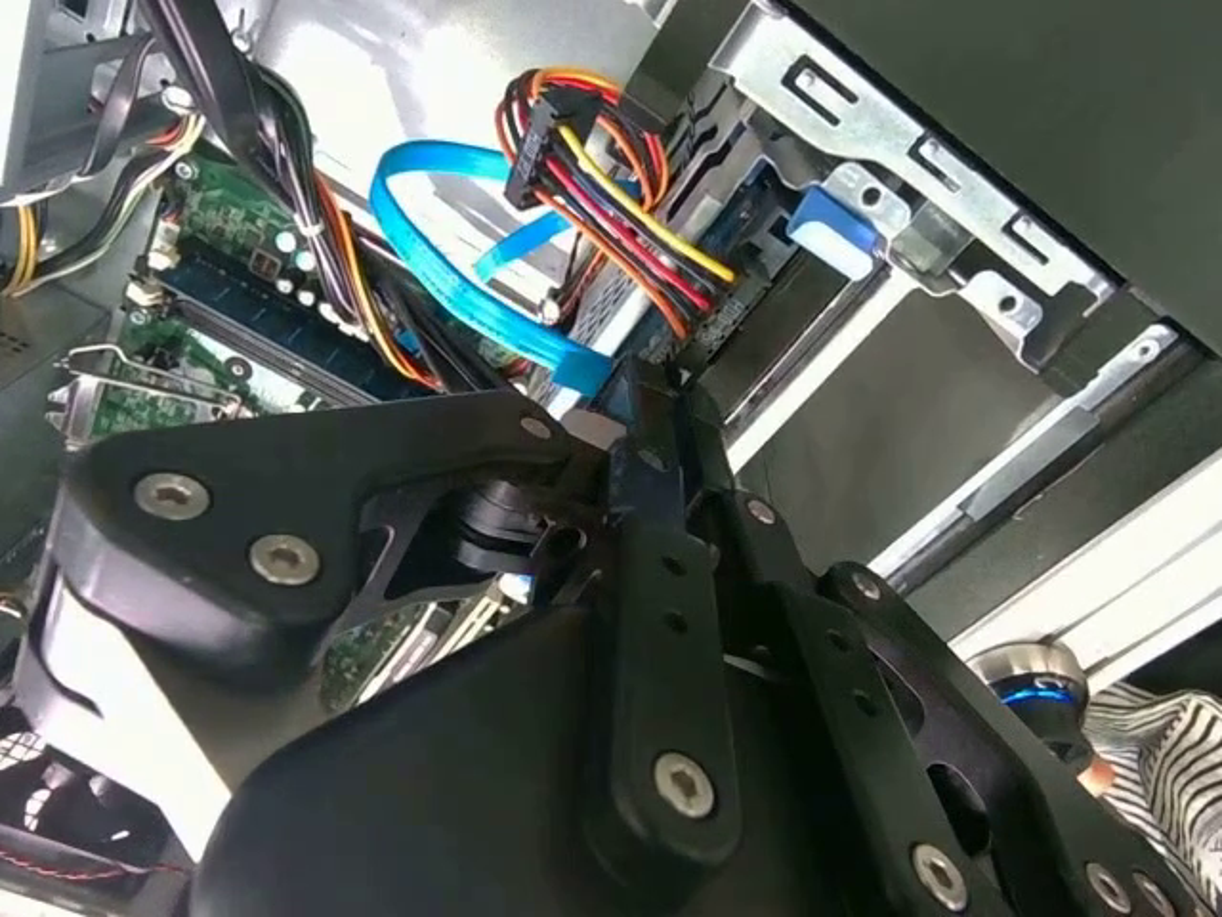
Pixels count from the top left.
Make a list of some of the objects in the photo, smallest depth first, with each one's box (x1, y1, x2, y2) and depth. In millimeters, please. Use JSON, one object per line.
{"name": "multicolored power cable", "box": [496, 67, 735, 338], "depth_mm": 149}
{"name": "black cable bundle", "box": [78, 36, 155, 180], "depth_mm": 204}
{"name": "black cable bundle", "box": [31, 153, 166, 281], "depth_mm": 277}
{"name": "green motherboard", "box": [170, 155, 306, 281], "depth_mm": 290}

